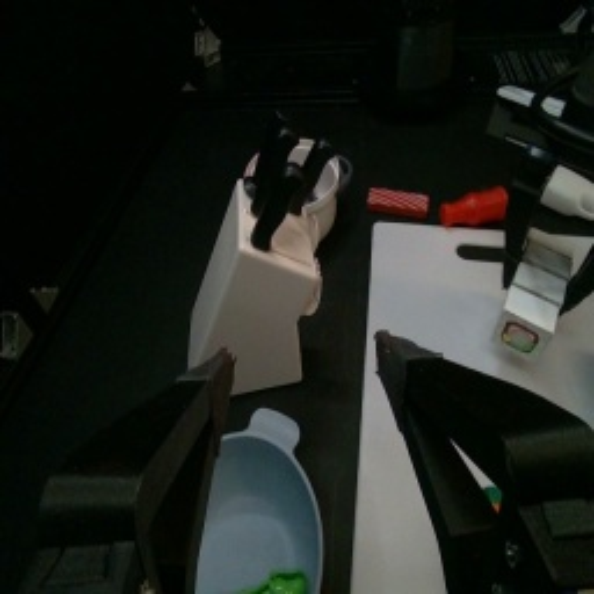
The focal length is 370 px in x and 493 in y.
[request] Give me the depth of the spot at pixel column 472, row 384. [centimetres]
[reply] 8.1 centimetres
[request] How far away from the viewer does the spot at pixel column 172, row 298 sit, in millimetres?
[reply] 459 millimetres
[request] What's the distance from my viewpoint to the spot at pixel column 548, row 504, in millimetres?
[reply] 61 millimetres
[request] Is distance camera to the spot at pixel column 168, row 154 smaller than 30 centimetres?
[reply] no
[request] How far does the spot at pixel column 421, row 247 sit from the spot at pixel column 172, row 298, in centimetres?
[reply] 31.5 centimetres
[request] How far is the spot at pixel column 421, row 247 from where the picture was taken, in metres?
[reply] 0.452 metres
